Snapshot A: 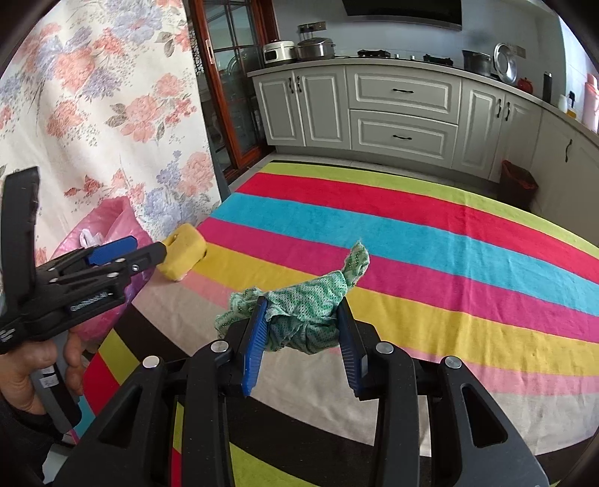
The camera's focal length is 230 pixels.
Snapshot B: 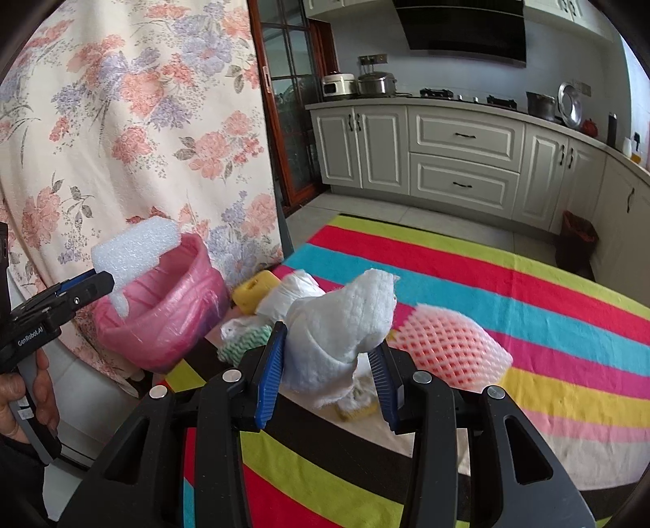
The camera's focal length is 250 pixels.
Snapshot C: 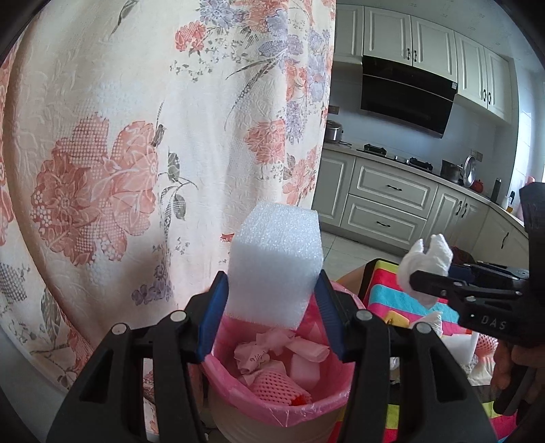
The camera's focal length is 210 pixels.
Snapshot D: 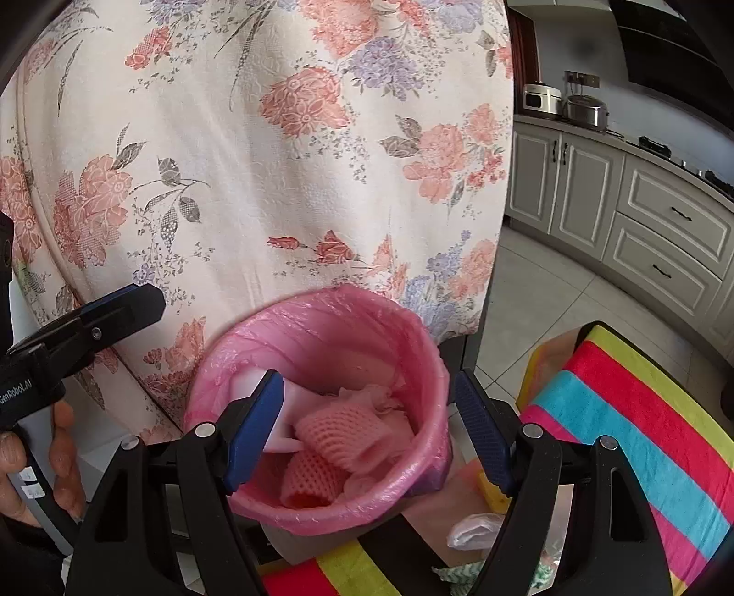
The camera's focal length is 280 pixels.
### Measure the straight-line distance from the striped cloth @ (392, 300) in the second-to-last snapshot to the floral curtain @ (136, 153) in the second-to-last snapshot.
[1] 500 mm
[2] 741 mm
1

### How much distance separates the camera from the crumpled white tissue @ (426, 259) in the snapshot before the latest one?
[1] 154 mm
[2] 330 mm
1

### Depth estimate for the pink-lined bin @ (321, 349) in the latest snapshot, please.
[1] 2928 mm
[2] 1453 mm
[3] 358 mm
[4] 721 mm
3

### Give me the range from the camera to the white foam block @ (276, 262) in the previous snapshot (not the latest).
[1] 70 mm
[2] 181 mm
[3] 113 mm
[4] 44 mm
3

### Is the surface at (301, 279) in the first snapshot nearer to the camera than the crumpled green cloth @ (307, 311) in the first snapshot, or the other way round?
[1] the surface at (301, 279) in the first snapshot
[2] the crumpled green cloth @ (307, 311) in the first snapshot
2

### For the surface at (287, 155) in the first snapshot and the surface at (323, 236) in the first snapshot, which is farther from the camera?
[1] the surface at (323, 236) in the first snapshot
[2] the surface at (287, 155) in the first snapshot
2

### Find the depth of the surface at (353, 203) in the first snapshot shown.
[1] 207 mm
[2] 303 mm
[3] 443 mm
2

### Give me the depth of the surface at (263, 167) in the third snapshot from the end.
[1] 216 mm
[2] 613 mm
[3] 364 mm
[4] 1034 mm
2

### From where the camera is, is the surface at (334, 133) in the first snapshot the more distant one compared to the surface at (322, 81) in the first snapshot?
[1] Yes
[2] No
1

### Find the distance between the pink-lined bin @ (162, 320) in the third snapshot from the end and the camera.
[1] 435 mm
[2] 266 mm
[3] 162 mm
2

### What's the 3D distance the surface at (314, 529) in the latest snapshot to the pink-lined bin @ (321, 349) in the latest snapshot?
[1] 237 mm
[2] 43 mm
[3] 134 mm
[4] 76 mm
1

